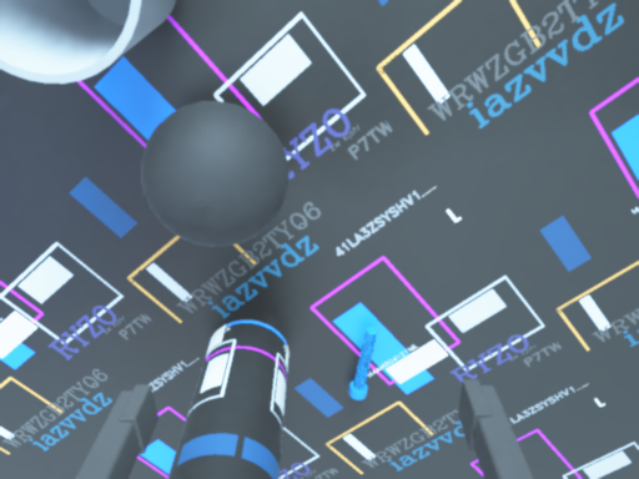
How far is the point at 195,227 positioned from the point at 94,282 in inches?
5.08

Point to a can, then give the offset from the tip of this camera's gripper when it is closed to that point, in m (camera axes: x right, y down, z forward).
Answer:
(236, 407), offset (-0.038, 0.030, 0.080)

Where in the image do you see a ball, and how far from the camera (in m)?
(215, 174), 0.199 m

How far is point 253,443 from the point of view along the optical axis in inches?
9.08

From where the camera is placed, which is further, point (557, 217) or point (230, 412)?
point (557, 217)

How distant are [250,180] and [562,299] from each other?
0.723ft

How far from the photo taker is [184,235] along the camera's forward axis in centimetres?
21.8

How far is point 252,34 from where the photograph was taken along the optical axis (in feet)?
0.78

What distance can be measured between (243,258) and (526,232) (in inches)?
6.66

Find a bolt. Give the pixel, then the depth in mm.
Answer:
[363,366], 321 mm

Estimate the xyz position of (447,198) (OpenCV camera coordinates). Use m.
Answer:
(0.073, -0.023, 0.276)

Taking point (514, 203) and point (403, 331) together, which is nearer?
point (514, 203)

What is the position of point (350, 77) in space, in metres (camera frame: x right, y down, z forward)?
(0.016, -0.082, 0.246)

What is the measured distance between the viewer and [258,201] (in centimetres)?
21.1

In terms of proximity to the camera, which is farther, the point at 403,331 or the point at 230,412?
the point at 403,331

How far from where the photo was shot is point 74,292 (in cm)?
30.5

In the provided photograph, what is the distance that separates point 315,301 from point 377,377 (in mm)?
77

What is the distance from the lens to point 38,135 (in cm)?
25.9

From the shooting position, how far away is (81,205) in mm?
277

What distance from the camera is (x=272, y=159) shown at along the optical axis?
214 millimetres
